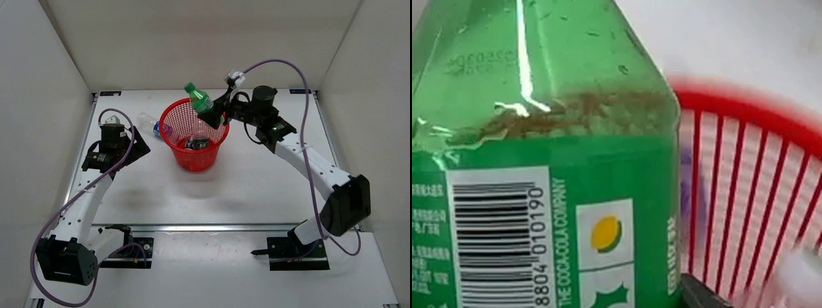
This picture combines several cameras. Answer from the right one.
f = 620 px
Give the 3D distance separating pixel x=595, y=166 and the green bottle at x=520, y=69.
2.0 cm
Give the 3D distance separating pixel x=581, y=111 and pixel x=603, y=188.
1.3 cm
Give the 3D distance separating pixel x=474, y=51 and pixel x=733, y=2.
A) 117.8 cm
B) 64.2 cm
B) 64.2 cm
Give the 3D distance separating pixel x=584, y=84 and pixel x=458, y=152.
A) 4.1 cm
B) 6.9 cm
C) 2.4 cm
C) 2.4 cm
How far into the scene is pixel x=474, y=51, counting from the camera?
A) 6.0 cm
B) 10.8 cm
B) 10.8 cm
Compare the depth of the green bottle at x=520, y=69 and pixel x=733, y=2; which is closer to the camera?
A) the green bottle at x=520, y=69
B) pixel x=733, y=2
A) the green bottle at x=520, y=69
